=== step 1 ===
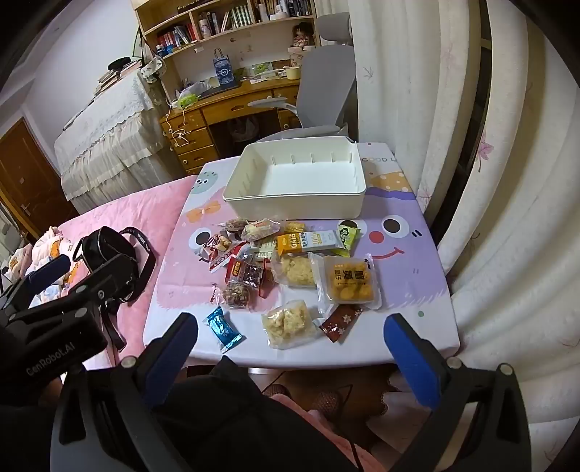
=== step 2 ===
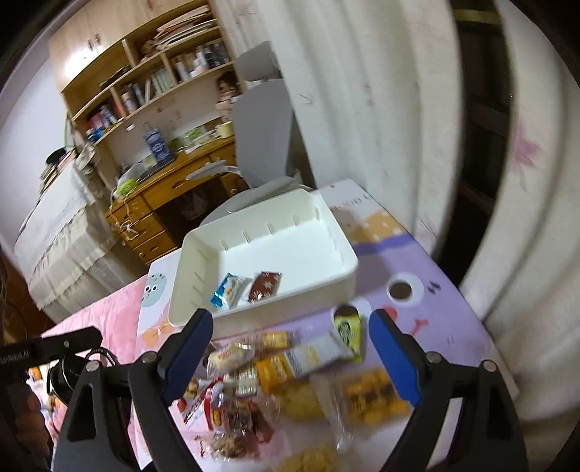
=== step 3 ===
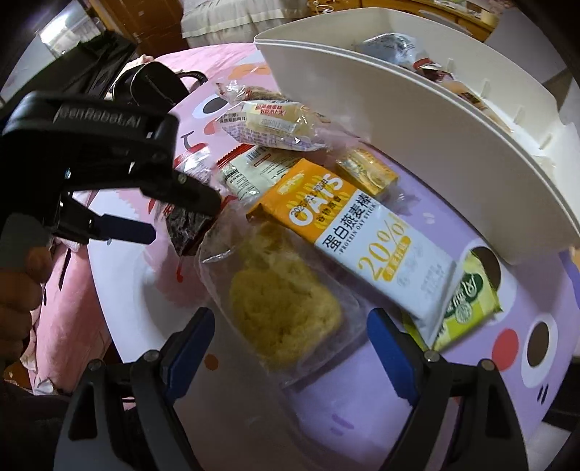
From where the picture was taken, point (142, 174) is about 8.4 cm away.
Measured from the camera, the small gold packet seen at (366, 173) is 15.2 cm away.
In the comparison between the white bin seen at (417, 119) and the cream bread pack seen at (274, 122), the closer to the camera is the white bin.
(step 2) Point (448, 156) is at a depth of 20.8 cm.
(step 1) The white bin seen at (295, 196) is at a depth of 43.7 cm.
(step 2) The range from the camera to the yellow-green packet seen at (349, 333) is 30.2 cm.
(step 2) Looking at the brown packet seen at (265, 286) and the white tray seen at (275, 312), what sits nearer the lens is the white tray.
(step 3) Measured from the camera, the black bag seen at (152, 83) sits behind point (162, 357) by 34.5 cm.
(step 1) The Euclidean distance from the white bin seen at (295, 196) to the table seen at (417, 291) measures 30.5 cm.
